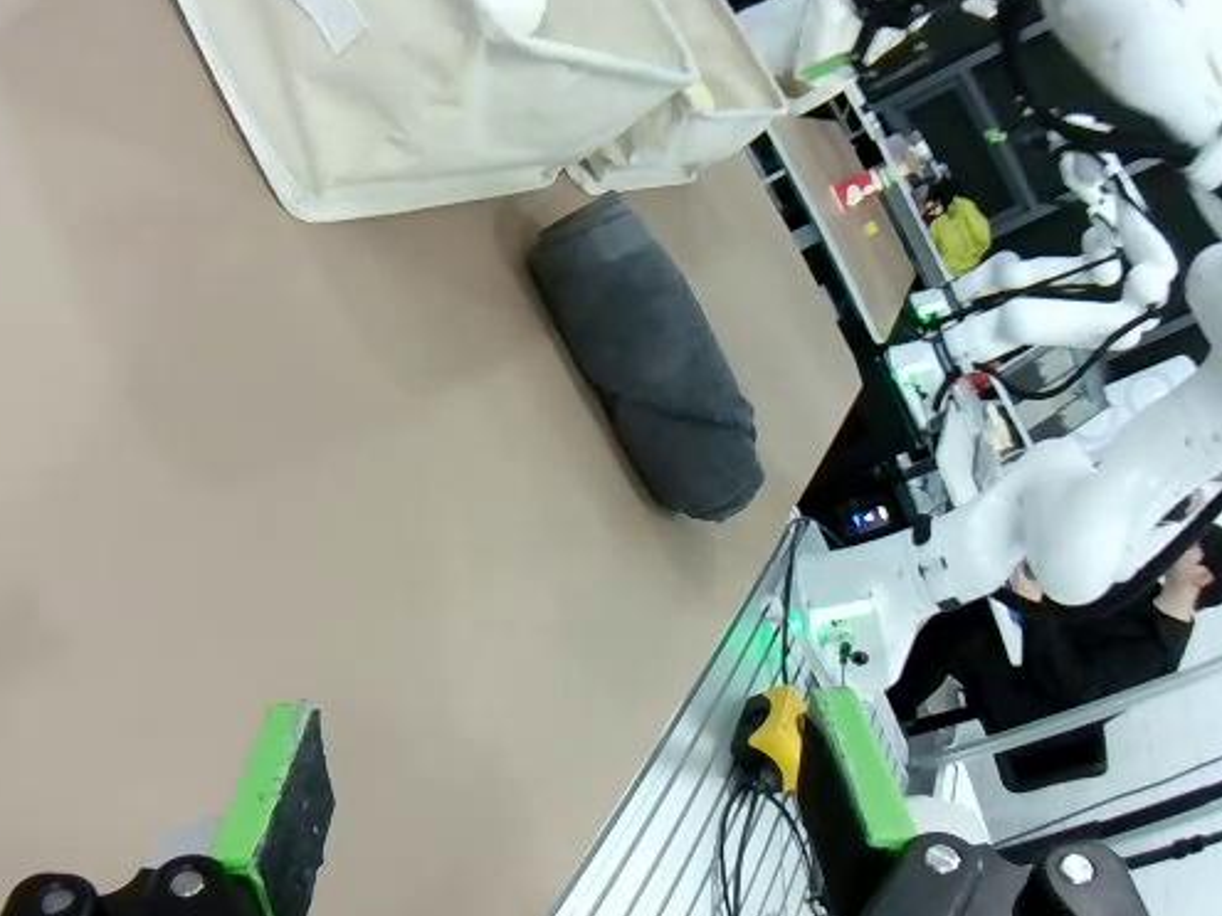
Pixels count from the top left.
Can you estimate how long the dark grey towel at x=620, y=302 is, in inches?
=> 8.0 in
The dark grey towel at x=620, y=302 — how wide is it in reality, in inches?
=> 3.1 in
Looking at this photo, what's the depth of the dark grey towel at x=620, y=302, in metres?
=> 0.513 m
